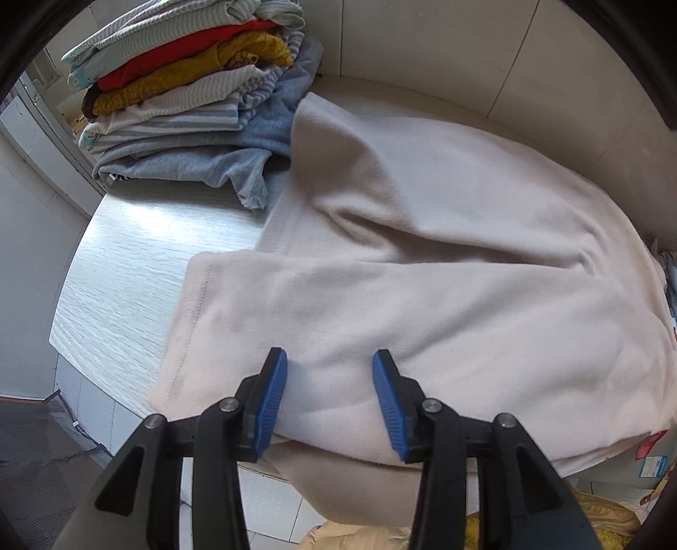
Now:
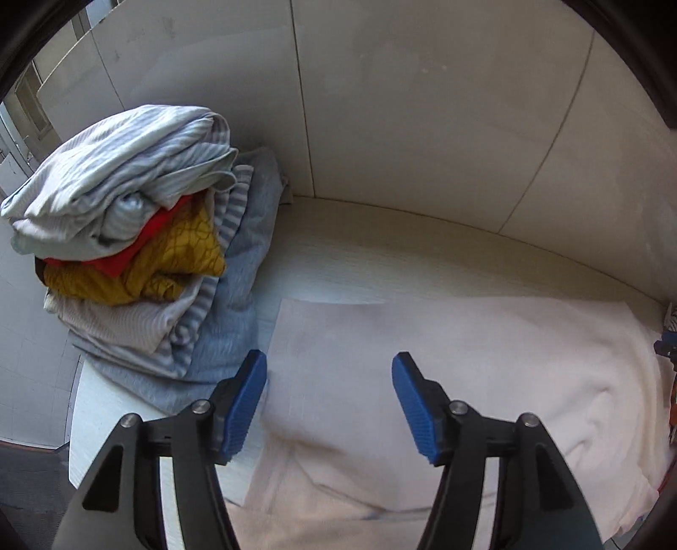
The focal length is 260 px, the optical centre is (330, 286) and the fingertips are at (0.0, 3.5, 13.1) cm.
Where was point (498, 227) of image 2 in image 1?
[486, 111]
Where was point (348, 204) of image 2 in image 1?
[366, 80]
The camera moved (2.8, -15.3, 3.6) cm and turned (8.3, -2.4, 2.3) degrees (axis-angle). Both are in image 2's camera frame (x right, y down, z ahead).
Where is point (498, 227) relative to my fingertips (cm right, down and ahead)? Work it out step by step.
In image 1: (486, 111)
Lens distortion: too large to triangulate
Depth ≈ 21.1 cm
Right of the camera ≈ 16.4 cm
Down from the camera ≈ -5.7 cm
From the fingertips = (right, down, depth) − fingertips = (16.4, -5.7, 21.1) − (0.0, 3.5, 13.1) = (16.4, -9.2, 8.0) cm
If I closed now, would that point be between the fingertips? no
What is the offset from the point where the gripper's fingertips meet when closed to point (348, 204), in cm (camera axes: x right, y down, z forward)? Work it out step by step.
In image 1: (366, 80)
Lens distortion: too large to triangulate
Depth ≈ 23.7 cm
Right of the camera ≈ 1.7 cm
Down from the camera ≈ -7.7 cm
From the fingertips = (right, down, depth) − fingertips = (1.7, -7.7, 23.7) − (0.0, 3.5, 13.1) = (1.7, -11.2, 10.6) cm
If I closed now, would that point be between the fingertips? no
